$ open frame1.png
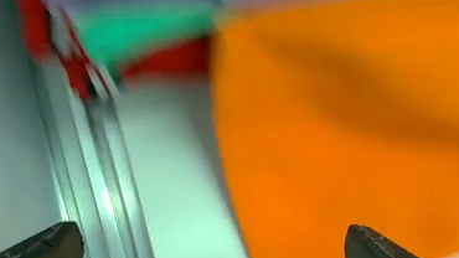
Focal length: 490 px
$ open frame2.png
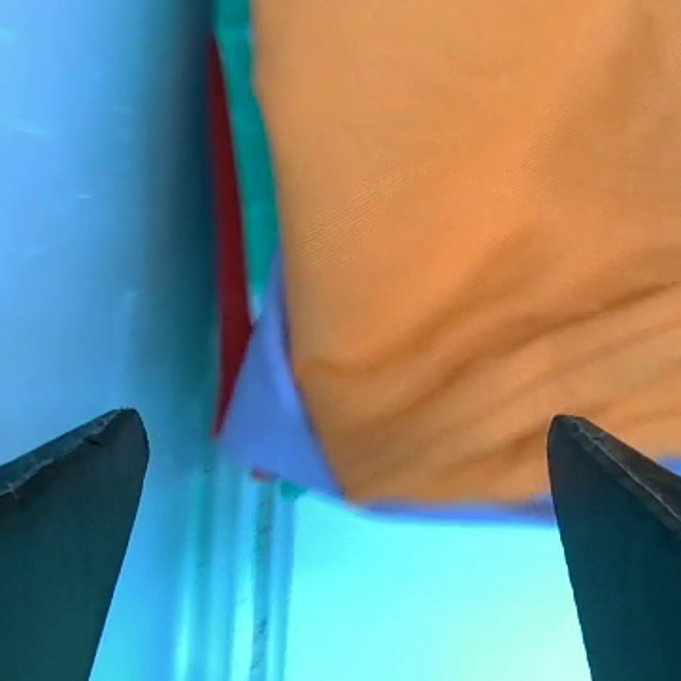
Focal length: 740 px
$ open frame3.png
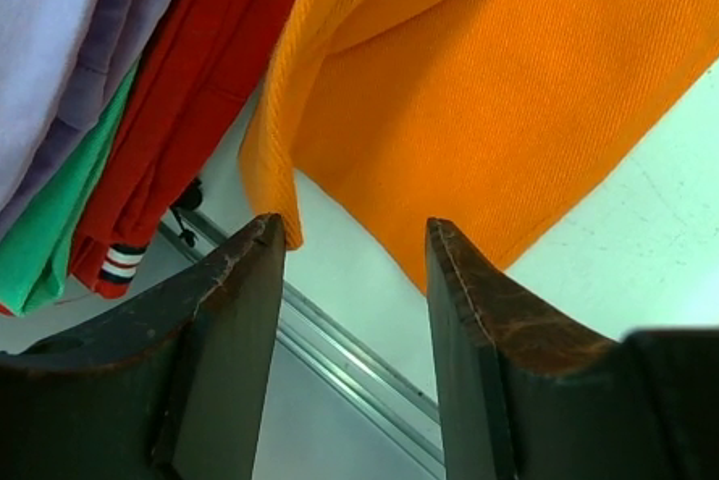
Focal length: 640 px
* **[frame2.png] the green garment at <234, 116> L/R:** left
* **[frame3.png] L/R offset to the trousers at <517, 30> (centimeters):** 5.6 right
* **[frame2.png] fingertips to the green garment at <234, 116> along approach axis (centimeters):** 16.3
